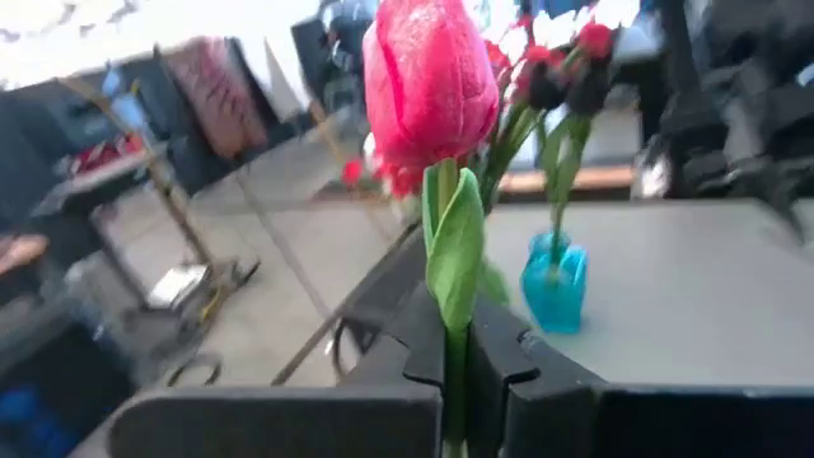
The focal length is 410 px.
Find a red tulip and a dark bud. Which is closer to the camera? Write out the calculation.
Red tulip: pixel (430, 87), depth ≈ 8.3 cm
Dark bud: pixel (547, 84), depth ≈ 32.3 cm
Compare the depths: 8.3 < 32.3
Answer: red tulip
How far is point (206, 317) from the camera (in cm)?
281.8
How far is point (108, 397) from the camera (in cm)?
218.8
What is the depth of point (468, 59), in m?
0.086
